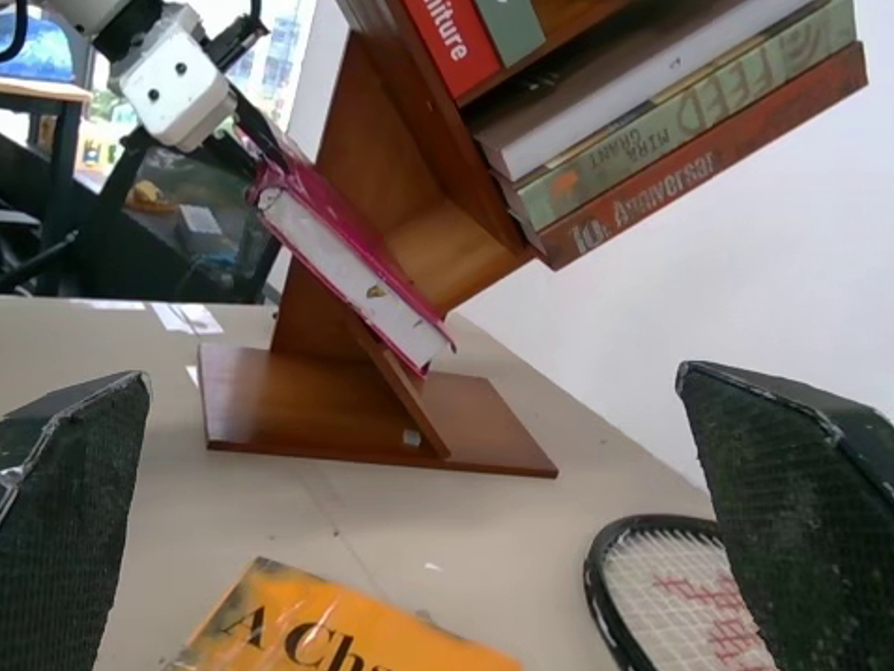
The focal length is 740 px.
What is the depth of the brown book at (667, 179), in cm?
46.2
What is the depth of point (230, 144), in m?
0.444
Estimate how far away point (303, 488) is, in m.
0.504
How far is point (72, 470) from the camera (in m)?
0.078
